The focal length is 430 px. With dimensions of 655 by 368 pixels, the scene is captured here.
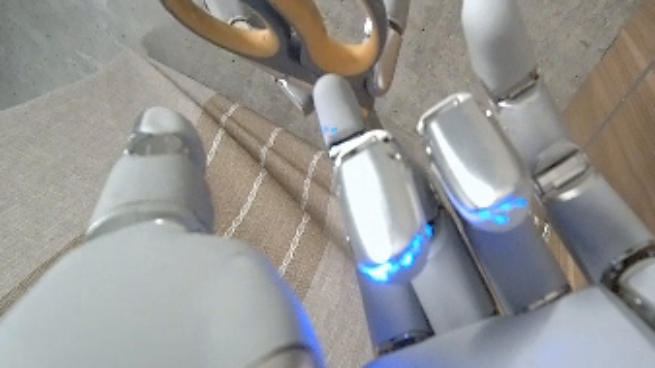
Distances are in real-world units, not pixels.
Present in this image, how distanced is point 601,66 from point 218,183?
70.8cm

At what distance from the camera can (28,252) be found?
2.157ft

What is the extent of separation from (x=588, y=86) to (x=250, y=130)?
0.685 metres

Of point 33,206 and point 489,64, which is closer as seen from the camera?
point 489,64

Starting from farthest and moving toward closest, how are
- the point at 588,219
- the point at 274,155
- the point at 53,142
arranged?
the point at 274,155
the point at 53,142
the point at 588,219

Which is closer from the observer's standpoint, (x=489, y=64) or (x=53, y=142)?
(x=489, y=64)

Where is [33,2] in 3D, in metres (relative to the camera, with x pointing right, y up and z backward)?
(-0.648, 0.377, -1.177)

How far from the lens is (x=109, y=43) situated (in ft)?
3.742

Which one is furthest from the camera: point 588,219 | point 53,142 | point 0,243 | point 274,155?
point 274,155

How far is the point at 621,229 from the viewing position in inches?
3.49

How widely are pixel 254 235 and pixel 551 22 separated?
623 millimetres

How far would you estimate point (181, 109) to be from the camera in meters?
0.980

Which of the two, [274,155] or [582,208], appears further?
[274,155]

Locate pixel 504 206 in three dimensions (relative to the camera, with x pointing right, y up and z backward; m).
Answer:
(0.030, -0.003, -0.068)

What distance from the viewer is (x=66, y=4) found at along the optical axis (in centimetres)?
114.0

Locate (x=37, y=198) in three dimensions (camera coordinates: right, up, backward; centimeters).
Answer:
(-40.2, -2.3, -72.4)

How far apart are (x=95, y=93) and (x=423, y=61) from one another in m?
0.625

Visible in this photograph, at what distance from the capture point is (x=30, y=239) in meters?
0.673

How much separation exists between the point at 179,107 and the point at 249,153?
0.175m

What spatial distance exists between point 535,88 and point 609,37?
73.4 cm

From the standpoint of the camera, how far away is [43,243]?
2.212ft

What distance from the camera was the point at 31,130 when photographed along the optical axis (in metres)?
0.816

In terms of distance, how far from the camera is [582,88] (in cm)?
70.2
